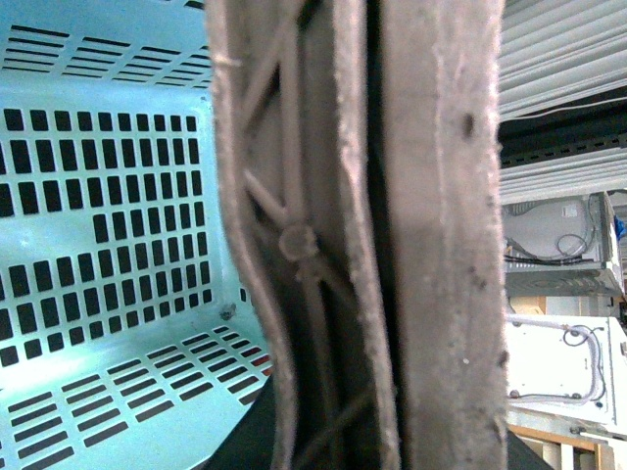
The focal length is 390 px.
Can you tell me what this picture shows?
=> A blurry brownish-grey ribbed piece fills the middle of the view, with a slotted turquoise basket on the left and pale panels and cables on the right.
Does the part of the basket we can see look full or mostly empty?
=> The part in view looks mostly empty.
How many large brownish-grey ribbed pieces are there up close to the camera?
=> Just one
how far between pixel (118, 106) and the basket at (108, 197)
(in inches)
=> Around 2.6 in
What's the depth to pixel (129, 168)? (in inches)
=> Around 11.7 in
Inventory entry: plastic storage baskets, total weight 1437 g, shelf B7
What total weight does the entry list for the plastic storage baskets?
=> 1437 g
